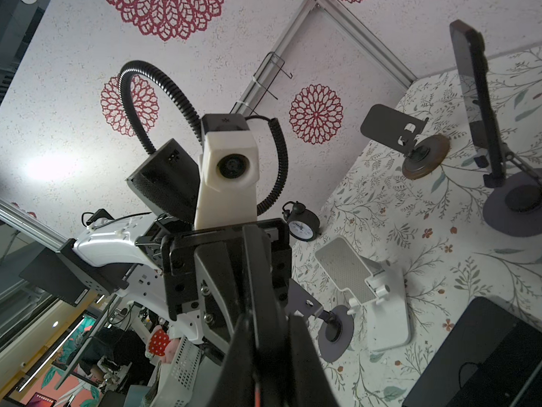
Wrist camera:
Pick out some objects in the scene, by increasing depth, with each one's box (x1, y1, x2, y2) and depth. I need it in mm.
- black smartphone: [450, 20, 506, 188]; 210 mm
- black phone stand: [285, 279, 354, 362]; 419 mm
- black phone stand: [360, 104, 450, 179]; 461 mm

